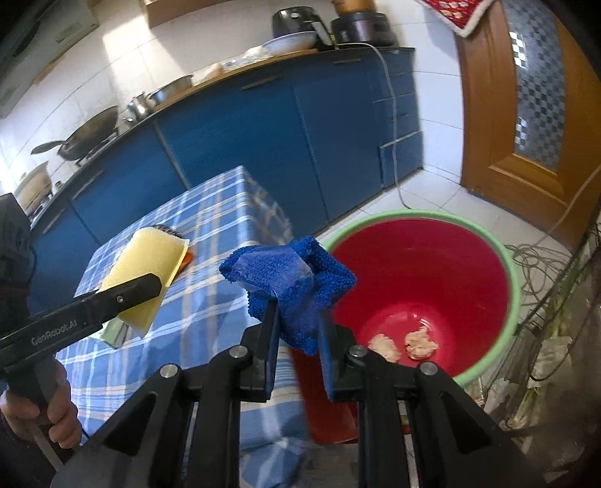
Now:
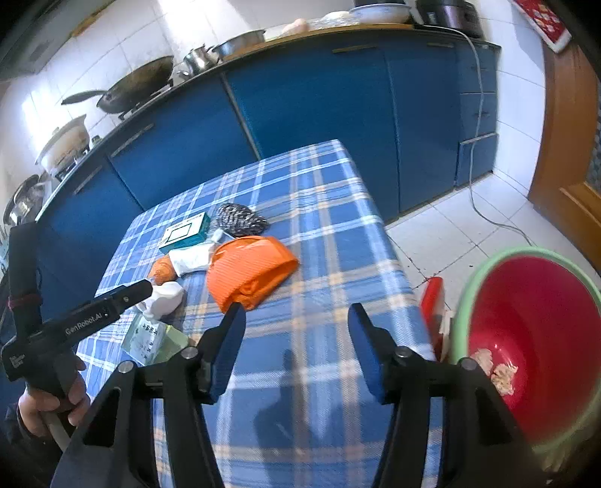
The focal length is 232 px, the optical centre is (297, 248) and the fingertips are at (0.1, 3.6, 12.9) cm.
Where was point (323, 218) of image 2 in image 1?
[215, 224]
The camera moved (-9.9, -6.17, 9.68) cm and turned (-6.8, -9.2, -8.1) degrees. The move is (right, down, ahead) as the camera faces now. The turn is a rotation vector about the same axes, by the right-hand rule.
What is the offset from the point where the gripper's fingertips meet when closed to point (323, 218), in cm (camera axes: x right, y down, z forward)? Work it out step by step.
Same point in image 1: (215, 224)
Lens distortion: too large to triangulate
Depth ≈ 27.6 cm
Right of the camera = (x - centre x) * depth / focal length = (323 - 297) * 27.6 / 232 = 3.1 cm
Down from the camera = (y - centre y) * depth / focal length = (218 - 248) * 27.6 / 232 = -3.6 cm
Offset = (right, down, depth) - fingertips = (3.1, -3.6, 27.6) - (0.1, 3.6, 12.9) = (3.0, -7.2, 14.7) cm
Between the fingers? no
